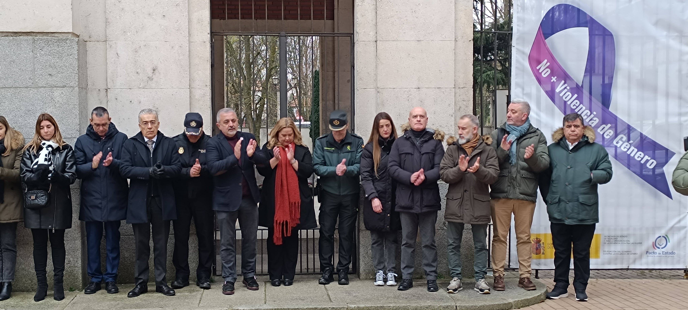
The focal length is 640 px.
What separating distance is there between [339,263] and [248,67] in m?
2.96

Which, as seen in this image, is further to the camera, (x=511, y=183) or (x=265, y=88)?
(x=265, y=88)

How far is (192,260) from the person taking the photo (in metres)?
7.05

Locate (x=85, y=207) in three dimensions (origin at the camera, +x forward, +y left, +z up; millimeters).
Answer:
(6336, 2563, -523)

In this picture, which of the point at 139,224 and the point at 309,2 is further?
the point at 309,2

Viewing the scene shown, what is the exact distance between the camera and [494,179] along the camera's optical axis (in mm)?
6215

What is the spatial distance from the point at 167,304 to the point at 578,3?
17.9 ft

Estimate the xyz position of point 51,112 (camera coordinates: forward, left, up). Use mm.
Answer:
(6660, 3042, 445)

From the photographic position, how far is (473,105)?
7.64 metres

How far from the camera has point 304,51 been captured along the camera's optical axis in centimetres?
793

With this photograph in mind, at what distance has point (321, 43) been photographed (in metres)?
10.5

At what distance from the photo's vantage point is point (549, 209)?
6410 mm

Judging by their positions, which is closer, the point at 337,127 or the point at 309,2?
the point at 337,127

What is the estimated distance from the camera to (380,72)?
23.7ft

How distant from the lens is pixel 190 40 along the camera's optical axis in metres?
7.14

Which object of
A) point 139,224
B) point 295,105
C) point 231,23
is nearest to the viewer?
point 139,224

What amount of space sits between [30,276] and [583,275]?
5655 mm

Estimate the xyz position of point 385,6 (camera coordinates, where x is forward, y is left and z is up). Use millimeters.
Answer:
(7227, -464, 1678)

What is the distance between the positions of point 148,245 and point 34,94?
1.99 metres

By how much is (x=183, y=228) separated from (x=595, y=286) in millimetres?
4509

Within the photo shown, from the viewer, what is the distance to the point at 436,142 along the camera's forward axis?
21.4 feet

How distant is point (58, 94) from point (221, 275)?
256cm

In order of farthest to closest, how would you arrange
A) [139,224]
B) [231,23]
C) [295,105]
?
[231,23] → [295,105] → [139,224]
